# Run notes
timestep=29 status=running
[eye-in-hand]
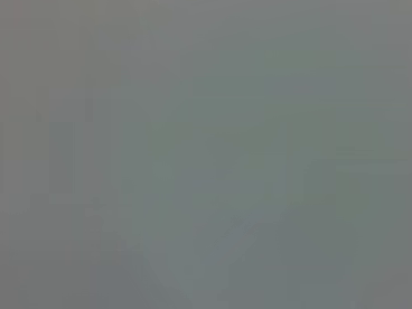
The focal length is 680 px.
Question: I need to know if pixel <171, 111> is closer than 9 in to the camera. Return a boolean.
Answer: false

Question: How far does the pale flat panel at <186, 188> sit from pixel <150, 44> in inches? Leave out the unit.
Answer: 3.7

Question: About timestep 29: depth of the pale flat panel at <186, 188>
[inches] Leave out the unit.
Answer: 16.9

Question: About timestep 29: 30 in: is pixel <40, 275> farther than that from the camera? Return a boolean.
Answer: false

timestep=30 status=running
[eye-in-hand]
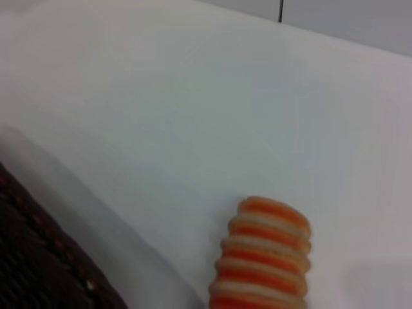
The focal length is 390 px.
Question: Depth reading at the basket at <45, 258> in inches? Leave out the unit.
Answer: 7.9

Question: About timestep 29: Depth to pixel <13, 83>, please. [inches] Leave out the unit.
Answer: 17.0

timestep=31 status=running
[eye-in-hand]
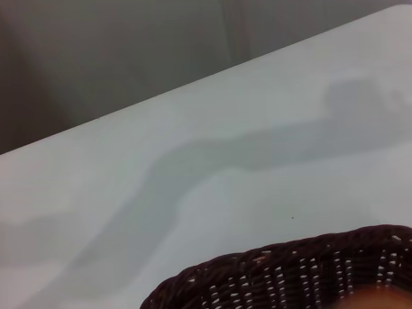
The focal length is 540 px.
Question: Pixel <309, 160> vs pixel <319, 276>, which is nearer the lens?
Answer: pixel <319, 276>

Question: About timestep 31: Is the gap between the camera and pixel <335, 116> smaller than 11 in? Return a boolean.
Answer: false

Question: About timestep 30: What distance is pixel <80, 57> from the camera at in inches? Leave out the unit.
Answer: 16.8

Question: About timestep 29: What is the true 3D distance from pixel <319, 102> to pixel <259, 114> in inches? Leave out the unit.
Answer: 1.6

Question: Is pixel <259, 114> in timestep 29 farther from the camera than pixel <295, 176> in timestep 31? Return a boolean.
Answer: false

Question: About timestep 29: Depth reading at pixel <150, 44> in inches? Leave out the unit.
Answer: 17.0

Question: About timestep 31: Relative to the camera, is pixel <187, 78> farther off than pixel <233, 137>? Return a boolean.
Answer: true

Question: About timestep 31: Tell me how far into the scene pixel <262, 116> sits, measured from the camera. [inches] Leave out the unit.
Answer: 23.8

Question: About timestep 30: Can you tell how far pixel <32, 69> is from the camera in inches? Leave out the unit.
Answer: 16.6

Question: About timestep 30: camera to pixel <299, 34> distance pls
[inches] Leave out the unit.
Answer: 16.7

